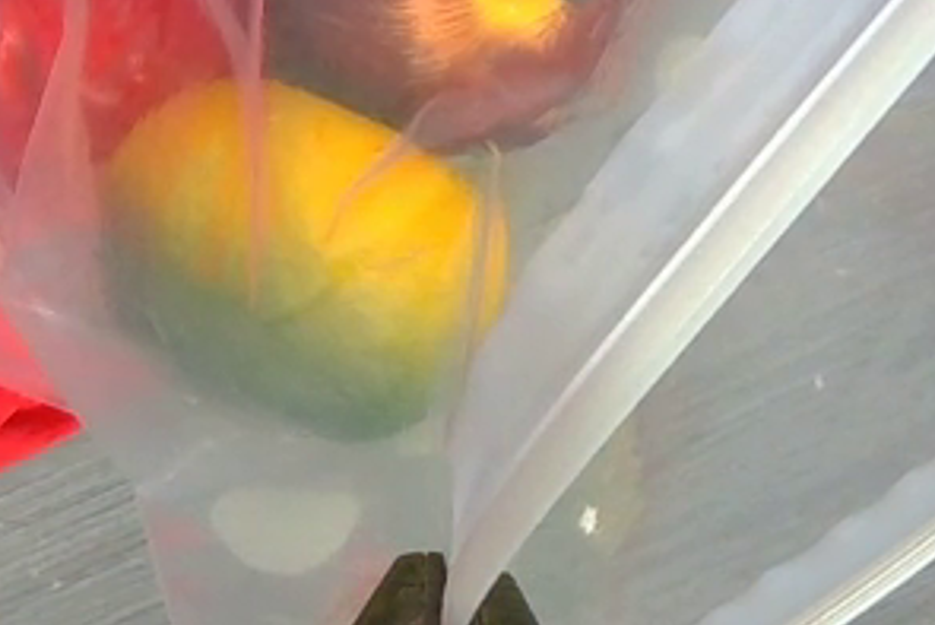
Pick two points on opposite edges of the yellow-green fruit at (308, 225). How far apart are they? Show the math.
Actual span ≈ 5.7 cm
Endpoints: (234, 392), (358, 117)
Span in pixels = √((358 − 234)² + (392 − 117)²) = 302 px
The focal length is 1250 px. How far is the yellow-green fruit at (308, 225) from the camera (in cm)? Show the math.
Distance = focal length × actual span ÷ span in pixels = 1250 × 5.7 ÷ 302 = 23.6 cm
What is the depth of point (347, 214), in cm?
21.9
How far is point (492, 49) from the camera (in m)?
0.241
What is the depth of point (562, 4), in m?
0.244
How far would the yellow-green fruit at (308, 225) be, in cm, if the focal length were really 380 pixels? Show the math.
Distance = focal length × actual span ÷ span in pixels = 380 × 5.7 ÷ 302 = 7.2 cm
